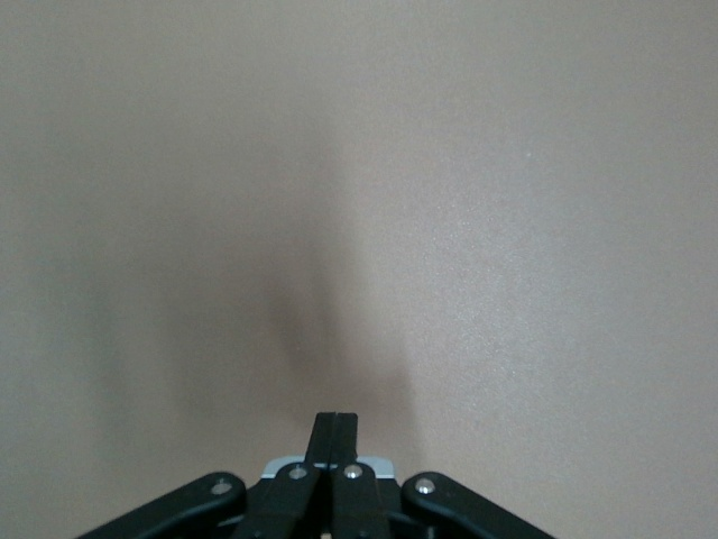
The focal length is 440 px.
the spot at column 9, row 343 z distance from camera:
16.9 centimeters
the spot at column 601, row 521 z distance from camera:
16.7 centimeters
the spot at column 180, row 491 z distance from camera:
10.9 centimeters
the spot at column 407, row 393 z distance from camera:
17.0 centimeters
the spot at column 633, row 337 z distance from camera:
17.0 centimeters
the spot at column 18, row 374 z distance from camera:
16.9 centimeters
